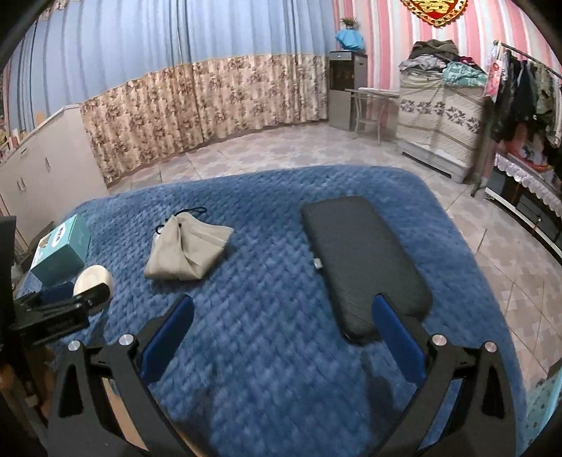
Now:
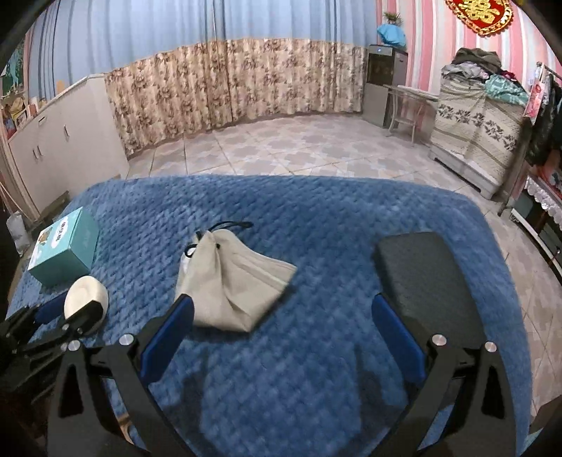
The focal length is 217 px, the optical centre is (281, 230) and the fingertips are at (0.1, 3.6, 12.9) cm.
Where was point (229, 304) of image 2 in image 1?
[185, 259]
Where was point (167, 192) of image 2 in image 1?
[144, 198]
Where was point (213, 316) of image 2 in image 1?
[173, 266]
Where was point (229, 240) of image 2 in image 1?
[187, 218]
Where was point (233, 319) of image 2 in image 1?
[188, 269]
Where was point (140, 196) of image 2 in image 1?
[122, 204]
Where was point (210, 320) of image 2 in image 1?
[172, 270]
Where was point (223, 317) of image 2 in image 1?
[181, 267]
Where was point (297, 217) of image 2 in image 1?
[240, 201]
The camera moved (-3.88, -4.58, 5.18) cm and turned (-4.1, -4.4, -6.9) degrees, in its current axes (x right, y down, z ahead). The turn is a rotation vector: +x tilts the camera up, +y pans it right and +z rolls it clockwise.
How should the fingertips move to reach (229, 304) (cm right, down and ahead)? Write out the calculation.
Same point in image 1: (185, 259)
Lens distortion: small
Without the rotation = (185, 259) rotated by (4.1, 4.4, 6.9) degrees = (203, 232)
Shift in y = 232 - 304 = -72 px
Pixels from centre = 232 - 230 = 2 px
Depth = (focal length * move down - pixels from centre * move ahead) / shift = (217 * (-4.58) - 2 * 5.18) / (-72) = (-993.86 - 10.36) / (-72) = -1004.22 / (-72) = 13.9 cm
Right of the camera ≈ -3.6 cm
Down from the camera ≈ 5.0 cm
Offset = (right, down, depth) - fingertips = (-3.6, 5.0, 13.9) - (0.1, 3.6, 12.9) = (-3.7, 1.4, 1.0) cm
Between the fingers? maybe
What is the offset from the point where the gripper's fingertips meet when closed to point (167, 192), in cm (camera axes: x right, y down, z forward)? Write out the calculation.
Same point in image 1: (144, 198)
Lens distortion: too large to triangulate
Depth ≈ 24.7 cm
Right of the camera ≈ -14.6 cm
Down from the camera ≈ -4.9 cm
Offset = (right, down, depth) - fingertips = (-14.6, -4.9, 24.7) - (0.1, 3.6, 12.9) = (-14.7, -8.5, 11.8) cm
Between the fingers? no
